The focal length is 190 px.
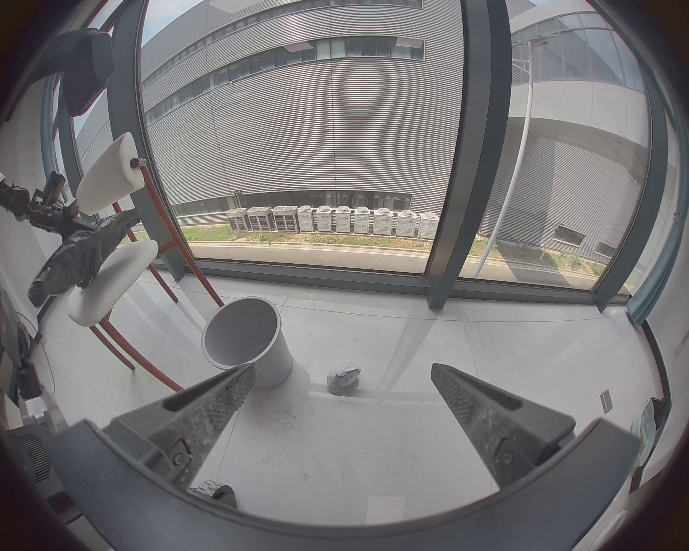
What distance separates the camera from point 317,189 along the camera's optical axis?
0.657 metres

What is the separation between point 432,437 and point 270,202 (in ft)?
3.322

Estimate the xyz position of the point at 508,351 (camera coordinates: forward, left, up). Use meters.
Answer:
(0.564, -0.667, -0.305)

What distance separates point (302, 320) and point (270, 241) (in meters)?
0.405

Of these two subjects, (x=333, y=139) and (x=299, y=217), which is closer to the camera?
(x=333, y=139)

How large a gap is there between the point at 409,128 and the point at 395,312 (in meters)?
0.687

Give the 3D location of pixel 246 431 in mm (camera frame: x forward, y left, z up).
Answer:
(417, 294, -466)

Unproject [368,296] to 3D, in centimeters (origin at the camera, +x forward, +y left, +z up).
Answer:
(82.5, -10.7, -9.0)

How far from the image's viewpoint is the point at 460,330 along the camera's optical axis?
0.666 m

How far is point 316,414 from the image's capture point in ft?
1.552

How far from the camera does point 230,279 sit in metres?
0.930

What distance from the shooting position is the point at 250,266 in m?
0.930

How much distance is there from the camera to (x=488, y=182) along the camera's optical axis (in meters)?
0.394

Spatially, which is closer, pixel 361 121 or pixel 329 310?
pixel 361 121

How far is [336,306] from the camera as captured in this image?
79.0cm

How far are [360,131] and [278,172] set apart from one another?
13.44 inches

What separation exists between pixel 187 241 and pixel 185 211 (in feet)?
0.685

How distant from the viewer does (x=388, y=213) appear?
68.2 cm

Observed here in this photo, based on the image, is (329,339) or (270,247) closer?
(329,339)

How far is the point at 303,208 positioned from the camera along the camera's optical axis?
72.6 centimetres

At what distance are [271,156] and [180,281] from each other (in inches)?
37.09
